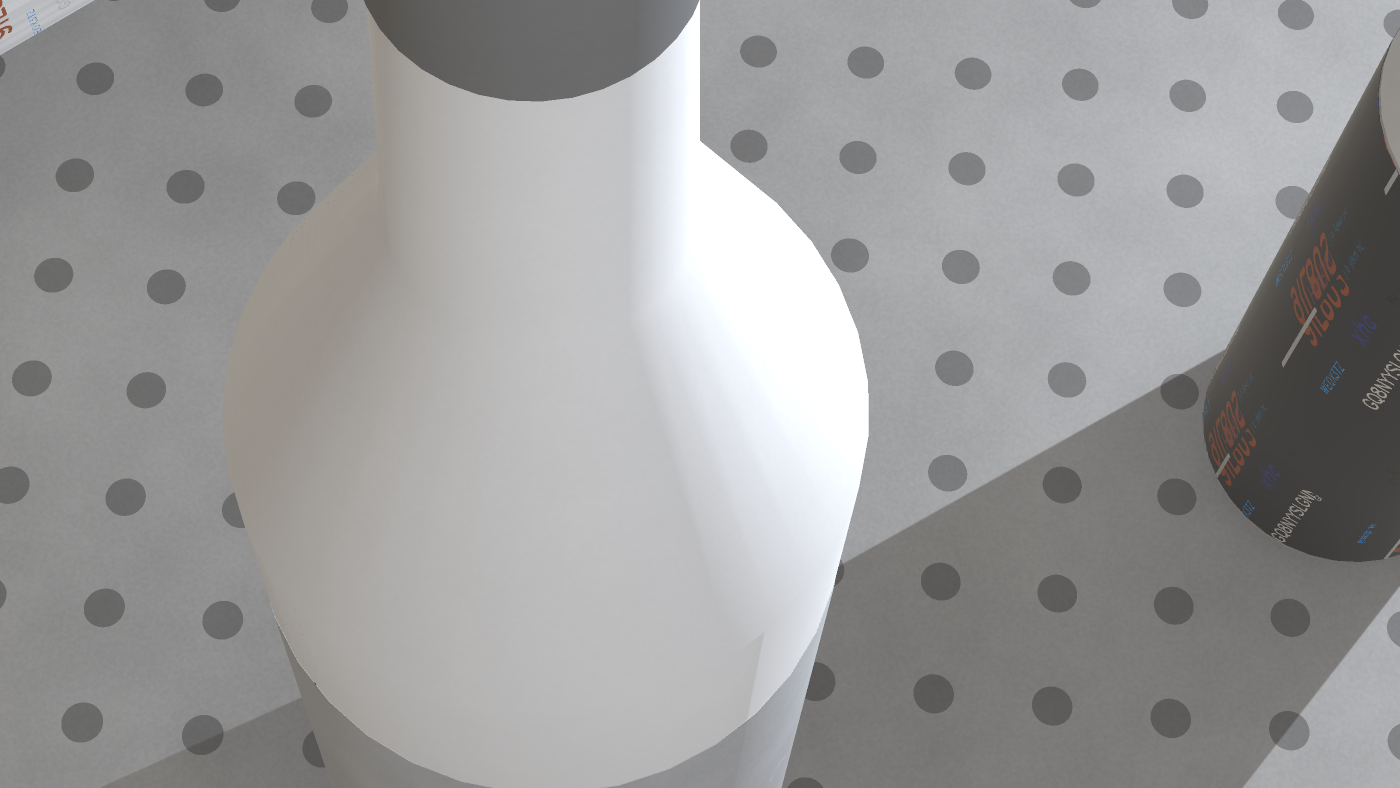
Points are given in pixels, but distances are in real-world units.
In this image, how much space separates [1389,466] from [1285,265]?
0.132 feet

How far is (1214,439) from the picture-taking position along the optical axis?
508 millimetres

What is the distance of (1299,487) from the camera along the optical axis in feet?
1.59

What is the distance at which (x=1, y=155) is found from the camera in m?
0.53

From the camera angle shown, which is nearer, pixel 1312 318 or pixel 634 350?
pixel 634 350

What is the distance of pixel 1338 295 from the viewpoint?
1.418 ft

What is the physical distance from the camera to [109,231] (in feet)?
1.73

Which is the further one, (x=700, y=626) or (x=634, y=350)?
(x=700, y=626)

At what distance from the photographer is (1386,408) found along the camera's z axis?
0.45 m

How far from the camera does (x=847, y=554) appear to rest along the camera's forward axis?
1.666 feet

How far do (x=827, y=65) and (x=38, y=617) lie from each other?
7.53 inches

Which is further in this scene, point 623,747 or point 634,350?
point 623,747

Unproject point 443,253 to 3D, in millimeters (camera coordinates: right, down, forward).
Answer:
(-24, -13, 251)

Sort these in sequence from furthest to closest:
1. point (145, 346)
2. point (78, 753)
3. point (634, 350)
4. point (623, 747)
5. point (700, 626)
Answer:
1. point (145, 346)
2. point (78, 753)
3. point (623, 747)
4. point (700, 626)
5. point (634, 350)

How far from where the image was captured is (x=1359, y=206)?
414 mm

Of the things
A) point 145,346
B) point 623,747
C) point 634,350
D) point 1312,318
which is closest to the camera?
point 634,350

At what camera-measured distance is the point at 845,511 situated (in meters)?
0.31

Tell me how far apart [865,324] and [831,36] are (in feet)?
0.21

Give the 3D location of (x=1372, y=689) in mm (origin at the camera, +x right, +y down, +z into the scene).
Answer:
(126, 55, 501)

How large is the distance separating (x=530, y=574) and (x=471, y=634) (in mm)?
12

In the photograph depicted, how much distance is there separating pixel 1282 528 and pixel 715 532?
237mm

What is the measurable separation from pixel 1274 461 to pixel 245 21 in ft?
0.74

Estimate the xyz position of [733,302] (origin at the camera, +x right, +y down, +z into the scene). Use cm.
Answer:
(0.3, -0.9, 27.8)
